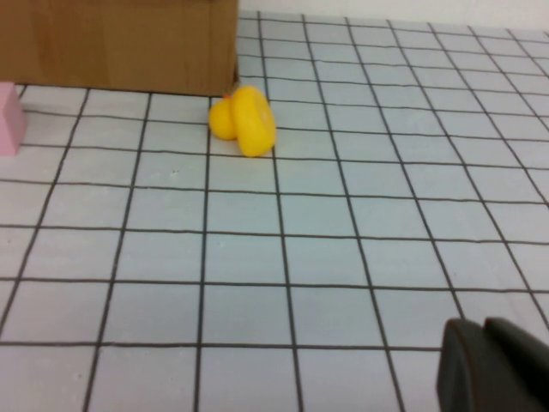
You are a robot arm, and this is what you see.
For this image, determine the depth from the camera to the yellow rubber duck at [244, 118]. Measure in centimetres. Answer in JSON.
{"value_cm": 34.9}
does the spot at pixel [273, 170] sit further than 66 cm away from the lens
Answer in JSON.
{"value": false}
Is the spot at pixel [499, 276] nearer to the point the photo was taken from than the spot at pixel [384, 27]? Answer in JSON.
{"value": true}
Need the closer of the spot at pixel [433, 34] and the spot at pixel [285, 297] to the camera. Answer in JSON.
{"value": "spot at pixel [285, 297]"}
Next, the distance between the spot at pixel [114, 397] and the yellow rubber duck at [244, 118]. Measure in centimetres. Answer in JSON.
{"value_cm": 19.5}
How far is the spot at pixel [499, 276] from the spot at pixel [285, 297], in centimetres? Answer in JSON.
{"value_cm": 13.3}
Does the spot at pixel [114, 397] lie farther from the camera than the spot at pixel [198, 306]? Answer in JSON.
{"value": false}
